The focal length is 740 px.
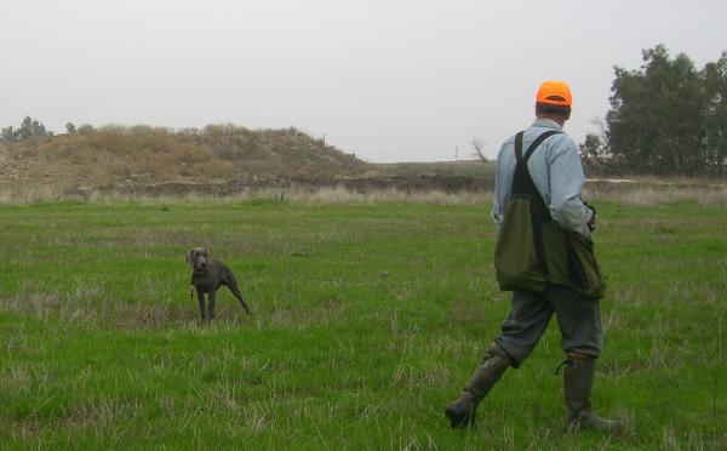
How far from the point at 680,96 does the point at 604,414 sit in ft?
207

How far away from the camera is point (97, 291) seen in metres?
10.8

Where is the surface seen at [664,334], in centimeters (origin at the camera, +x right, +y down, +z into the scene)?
(346, 125, 852)

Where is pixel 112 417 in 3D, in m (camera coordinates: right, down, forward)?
(-1.80, 1.37, 5.29)

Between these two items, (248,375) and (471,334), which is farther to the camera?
(471,334)

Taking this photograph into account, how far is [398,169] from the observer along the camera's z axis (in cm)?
7375

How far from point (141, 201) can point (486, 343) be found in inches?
1269

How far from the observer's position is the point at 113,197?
1630 inches

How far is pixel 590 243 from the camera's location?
17.5ft

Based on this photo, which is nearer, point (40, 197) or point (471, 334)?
point (471, 334)

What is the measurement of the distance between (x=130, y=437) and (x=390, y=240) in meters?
14.8

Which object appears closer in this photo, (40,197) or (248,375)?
(248,375)

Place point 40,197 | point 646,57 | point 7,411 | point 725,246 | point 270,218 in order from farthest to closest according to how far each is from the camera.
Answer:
point 646,57
point 40,197
point 270,218
point 725,246
point 7,411

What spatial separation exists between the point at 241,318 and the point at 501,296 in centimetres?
388

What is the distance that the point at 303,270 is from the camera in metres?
13.6

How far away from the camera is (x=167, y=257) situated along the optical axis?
603 inches

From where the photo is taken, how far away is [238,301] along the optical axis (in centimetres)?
1079

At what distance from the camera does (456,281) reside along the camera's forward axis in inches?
486

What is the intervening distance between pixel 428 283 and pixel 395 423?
6.76 m

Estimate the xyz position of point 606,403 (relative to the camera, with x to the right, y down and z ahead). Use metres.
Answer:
(2.01, 1.47, 6.12)

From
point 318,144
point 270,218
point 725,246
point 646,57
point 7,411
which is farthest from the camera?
point 318,144

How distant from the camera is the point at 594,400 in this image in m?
6.18

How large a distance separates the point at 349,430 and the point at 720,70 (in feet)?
218
